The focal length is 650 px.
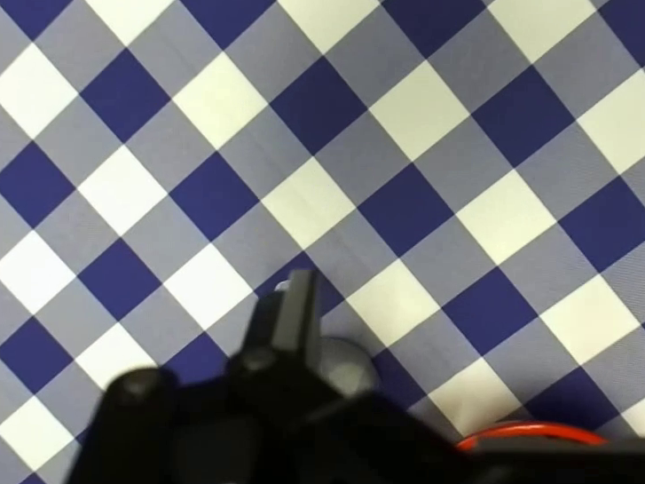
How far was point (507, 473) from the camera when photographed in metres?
0.081

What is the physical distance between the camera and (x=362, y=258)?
39.9 cm

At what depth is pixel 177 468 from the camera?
108 mm

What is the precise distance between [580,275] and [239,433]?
0.310 m

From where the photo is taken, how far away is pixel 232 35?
0.382 metres

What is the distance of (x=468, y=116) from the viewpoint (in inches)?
14.40

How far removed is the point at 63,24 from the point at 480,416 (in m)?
0.351

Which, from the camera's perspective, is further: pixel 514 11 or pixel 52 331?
pixel 52 331

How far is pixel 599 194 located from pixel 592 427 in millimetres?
147

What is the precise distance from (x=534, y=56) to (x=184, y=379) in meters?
0.300

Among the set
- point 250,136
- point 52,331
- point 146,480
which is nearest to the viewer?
point 146,480

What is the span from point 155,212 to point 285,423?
0.335 m

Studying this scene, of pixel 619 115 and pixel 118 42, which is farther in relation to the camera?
pixel 118 42

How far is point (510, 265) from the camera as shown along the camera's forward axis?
0.382m

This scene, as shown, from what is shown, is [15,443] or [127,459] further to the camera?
[15,443]

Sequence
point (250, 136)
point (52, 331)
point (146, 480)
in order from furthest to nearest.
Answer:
point (52, 331)
point (250, 136)
point (146, 480)

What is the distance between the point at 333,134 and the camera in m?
0.384

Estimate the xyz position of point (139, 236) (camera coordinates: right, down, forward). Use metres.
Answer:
(-0.115, -0.004, 0.424)

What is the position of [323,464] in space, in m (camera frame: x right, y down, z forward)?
(0.000, 0.032, 0.094)

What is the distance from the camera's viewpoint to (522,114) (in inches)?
14.16

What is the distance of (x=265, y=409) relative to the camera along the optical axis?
0.106 meters

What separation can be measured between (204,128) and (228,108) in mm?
19

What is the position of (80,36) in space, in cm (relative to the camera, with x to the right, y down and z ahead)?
(-14.5, -12.4, 40.0)
